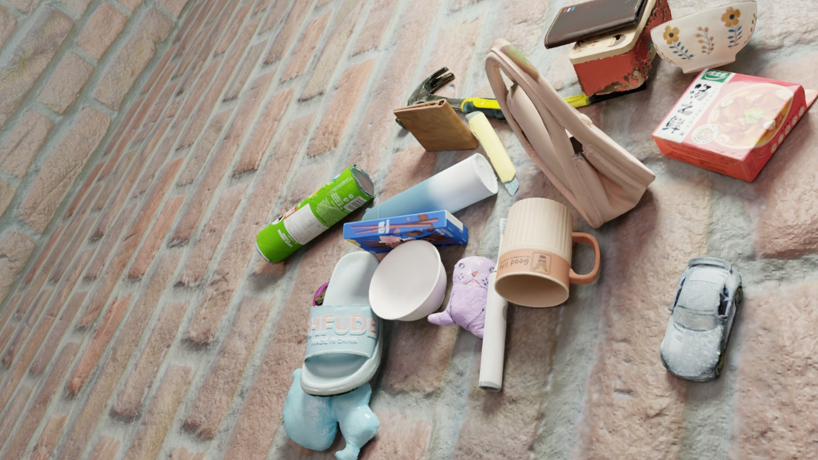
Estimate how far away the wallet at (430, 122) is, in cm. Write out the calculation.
Opposite edges: (394, 109), (478, 144)
Real span ~ 14.6 cm
Span in the image = sqrt((478 - 394)**2 + (144 - 109)**2) = 91 px
Focal length ~ 590 px
Depth = focal length * real span / span in the image = 590 * 14.6 / 91 = 94.7 cm
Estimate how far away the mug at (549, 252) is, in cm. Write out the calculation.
Opposite edges: (543, 197), (543, 307)
Real span ~ 12.9 cm
Span in the image = 307 - 197 = 110 px
Depth = focal length * real span / span in the image = 590 * 12.9 / 110 = 69.2 cm
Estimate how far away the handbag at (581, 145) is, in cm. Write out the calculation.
Opposite edges: (485, 60), (639, 201)
Real span ~ 24.2 cm
Span in the image = sqrt((639 - 485)**2 + (201 - 60)**2) = 209 px
Depth = focal length * real span / span in the image = 590 * 24.2 / 209 = 68.3 cm
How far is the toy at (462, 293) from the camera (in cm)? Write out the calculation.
Opposite edges: (477, 256), (456, 325)
Real span ~ 9.2 cm
Span in the image = sqrt((477 - 456)**2 + (325 - 256)**2) = 72 px
Depth = focal length * real span / span in the image = 590 * 9.2 / 72 = 75.4 cm
